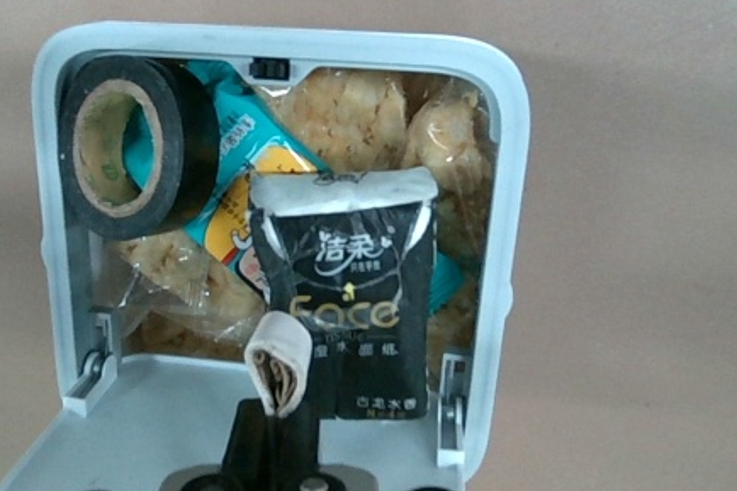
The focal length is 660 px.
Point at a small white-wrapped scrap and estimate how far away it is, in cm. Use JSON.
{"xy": [277, 350], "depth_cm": 15.4}
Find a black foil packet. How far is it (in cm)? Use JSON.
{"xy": [342, 240], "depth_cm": 17.8}
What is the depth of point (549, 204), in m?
0.306
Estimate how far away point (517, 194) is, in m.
0.191
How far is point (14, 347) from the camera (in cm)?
37.8
